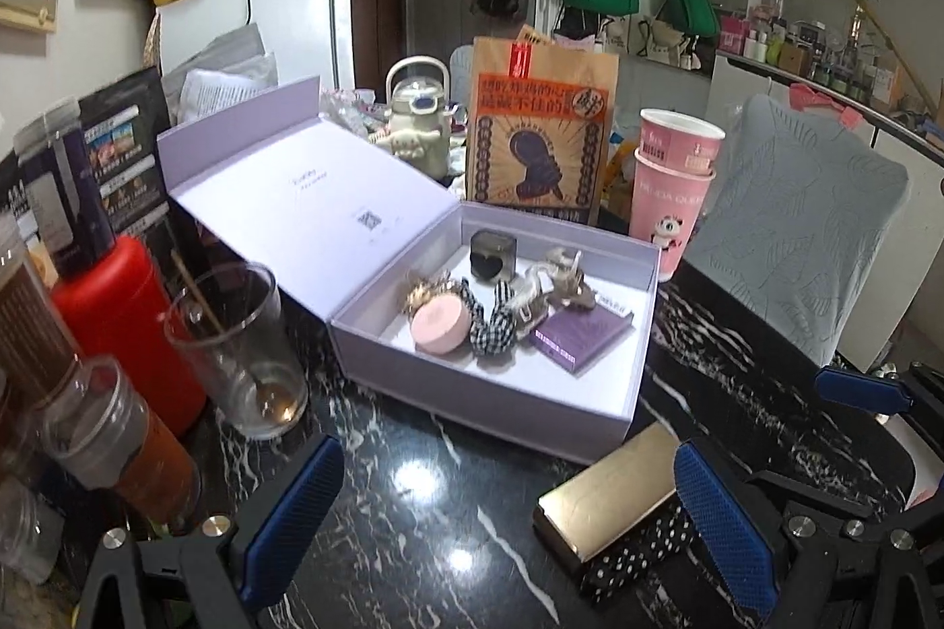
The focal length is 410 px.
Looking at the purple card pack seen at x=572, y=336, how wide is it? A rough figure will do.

approx. 5 centimetres

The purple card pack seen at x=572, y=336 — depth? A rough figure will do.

approx. 34 centimetres

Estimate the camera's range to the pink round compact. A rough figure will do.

approx. 32 centimetres

